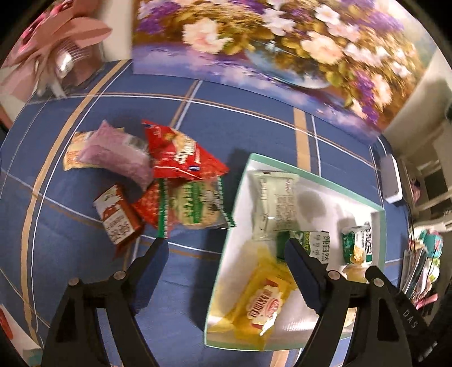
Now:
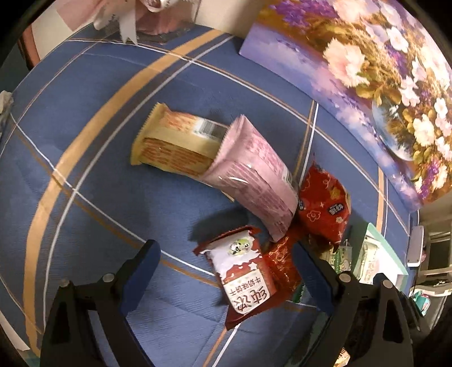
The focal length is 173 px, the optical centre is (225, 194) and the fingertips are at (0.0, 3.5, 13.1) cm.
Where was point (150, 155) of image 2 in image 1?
[71, 162]
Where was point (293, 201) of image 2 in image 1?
[138, 156]
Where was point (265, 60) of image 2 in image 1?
[151, 69]
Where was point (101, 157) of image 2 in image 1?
[54, 173]
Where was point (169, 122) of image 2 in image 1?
[74, 140]
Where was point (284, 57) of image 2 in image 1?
[161, 60]
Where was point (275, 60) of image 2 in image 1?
[157, 65]
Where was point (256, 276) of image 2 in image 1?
[120, 214]
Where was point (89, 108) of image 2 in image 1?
[46, 148]
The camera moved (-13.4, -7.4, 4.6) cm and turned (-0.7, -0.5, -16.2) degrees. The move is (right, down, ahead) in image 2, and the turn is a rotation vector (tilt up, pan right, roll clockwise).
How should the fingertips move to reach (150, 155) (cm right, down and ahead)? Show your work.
In image 1: (71, 162)
Lens distortion: too large to triangulate
Depth ≈ 12.5 cm
Right of the camera ≈ -5.9 cm
Down from the camera ≈ -3.0 cm
From the fingertips = (right, down, depth) − fingertips = (-5.9, -3.0, 12.5) − (0.0, 3.5, 13.1) = (-5.9, -6.5, -0.6) cm
Is that point where the fingertips would close? no
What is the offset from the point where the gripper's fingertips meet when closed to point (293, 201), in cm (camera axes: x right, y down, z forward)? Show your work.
In image 1: (138, 156)
Lens distortion: too large to triangulate
Depth ≈ 13.8 cm
Right of the camera ≈ 5.7 cm
Down from the camera ≈ 0.7 cm
From the fingertips = (right, down, depth) − fingertips = (5.7, 0.7, 13.8) − (0.0, 3.5, 13.1) = (5.7, -2.8, 0.7) cm
Is that point where the fingertips would close? no
